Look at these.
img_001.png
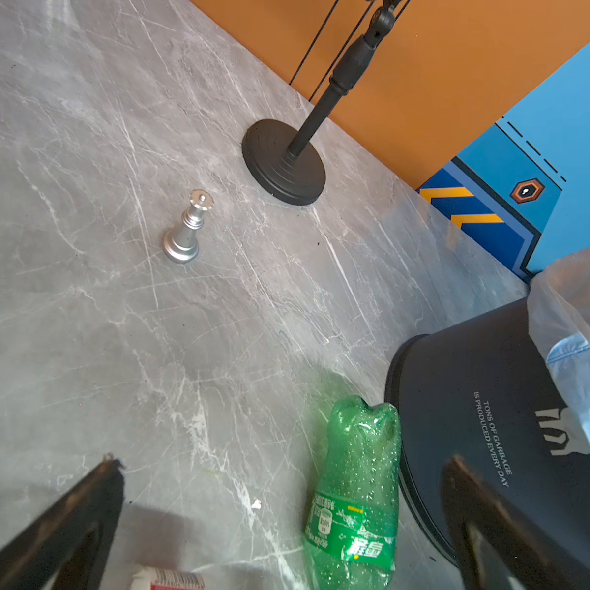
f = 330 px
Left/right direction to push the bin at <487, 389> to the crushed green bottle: left.
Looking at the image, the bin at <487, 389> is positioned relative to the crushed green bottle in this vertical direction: up.
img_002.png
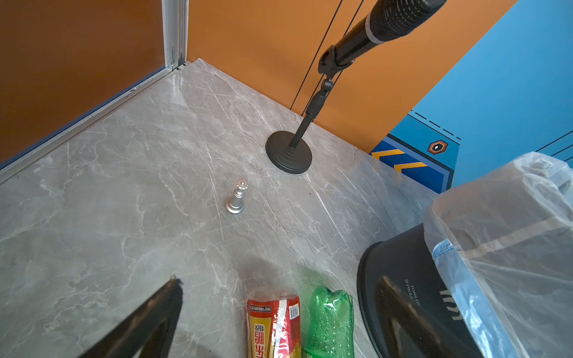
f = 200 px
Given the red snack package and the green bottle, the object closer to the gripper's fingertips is the red snack package.
